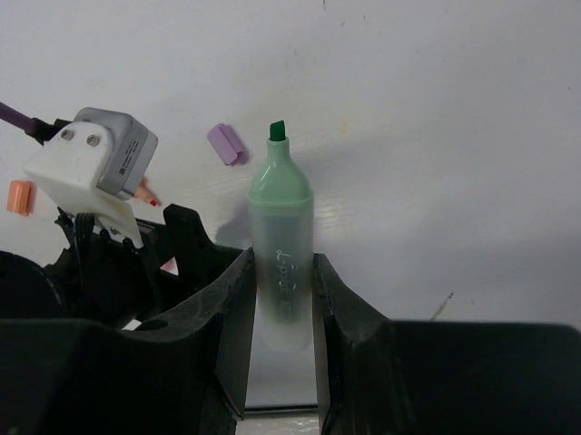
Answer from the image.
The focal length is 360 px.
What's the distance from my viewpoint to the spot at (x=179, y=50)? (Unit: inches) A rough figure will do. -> Approximately 15 inches.
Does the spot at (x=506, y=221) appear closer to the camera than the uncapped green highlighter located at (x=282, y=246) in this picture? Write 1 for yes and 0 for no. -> 0
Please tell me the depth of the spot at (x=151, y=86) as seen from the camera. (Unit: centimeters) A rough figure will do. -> It's 39 centimeters away.
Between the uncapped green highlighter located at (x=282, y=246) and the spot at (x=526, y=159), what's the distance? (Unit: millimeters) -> Approximately 249 millimeters.
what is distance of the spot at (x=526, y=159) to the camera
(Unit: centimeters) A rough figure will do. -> 28 centimeters from the camera.
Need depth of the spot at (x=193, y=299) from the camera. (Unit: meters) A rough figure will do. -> Around 0.09 meters.
